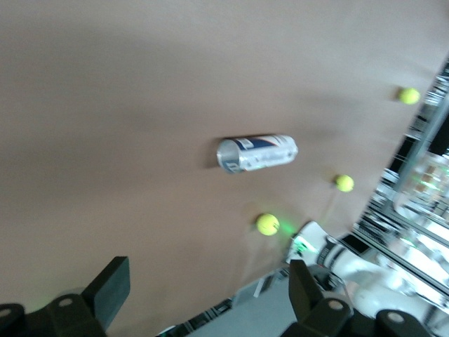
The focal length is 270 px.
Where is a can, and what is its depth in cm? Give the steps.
Position in the image: (248, 154)
Opposite edges: (255, 136), (259, 168)
Size in pixels = √((259 - 255)² + (168 - 136)²) = 32 px
Physical size ≈ 7.7 cm
Depth = focal length · physical size / size in pixels = 270 · 7.7 / 32 = 65.0 cm
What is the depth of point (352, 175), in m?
1.25
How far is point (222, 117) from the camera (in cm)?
58.6
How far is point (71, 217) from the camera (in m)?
0.47
